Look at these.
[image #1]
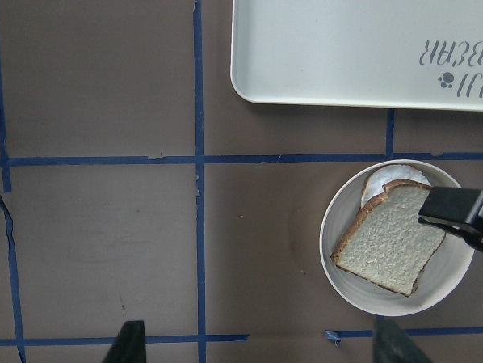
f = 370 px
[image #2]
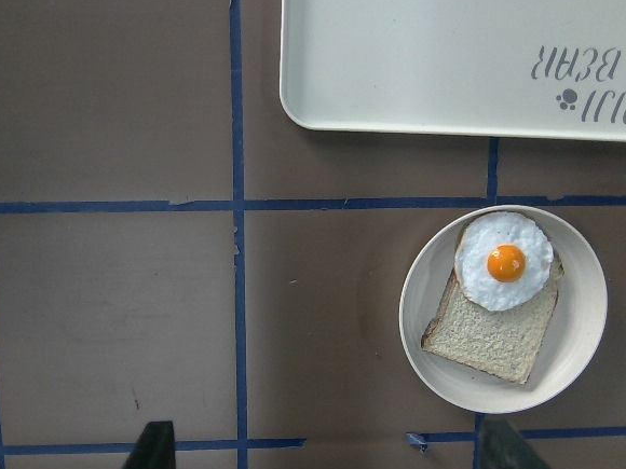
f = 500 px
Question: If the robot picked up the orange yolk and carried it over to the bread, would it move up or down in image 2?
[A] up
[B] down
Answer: B

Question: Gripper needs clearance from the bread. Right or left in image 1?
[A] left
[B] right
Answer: A

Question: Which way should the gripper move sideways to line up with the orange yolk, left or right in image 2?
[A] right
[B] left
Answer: A

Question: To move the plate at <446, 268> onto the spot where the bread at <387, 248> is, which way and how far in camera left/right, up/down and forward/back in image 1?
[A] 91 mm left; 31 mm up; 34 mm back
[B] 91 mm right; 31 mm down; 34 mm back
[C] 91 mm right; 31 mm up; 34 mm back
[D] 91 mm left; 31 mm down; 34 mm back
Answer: A

